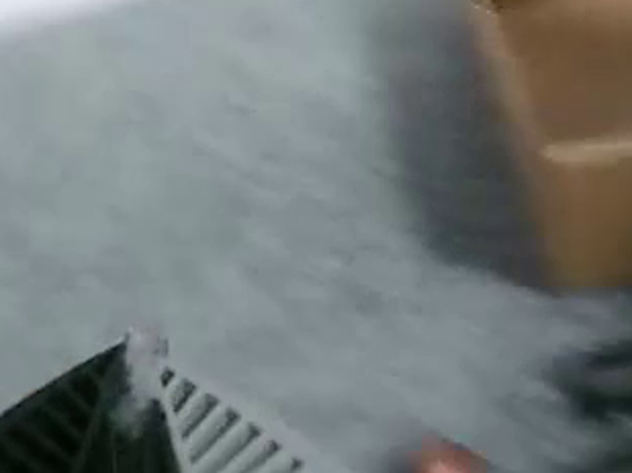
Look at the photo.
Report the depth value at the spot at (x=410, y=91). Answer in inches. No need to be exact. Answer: 14
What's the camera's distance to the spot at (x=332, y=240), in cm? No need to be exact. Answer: 31
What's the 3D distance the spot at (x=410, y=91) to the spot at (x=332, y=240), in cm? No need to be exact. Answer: 8
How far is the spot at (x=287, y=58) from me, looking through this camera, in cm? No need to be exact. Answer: 39
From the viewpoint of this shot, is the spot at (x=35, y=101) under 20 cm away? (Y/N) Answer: N.
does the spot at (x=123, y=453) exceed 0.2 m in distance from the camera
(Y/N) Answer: N.
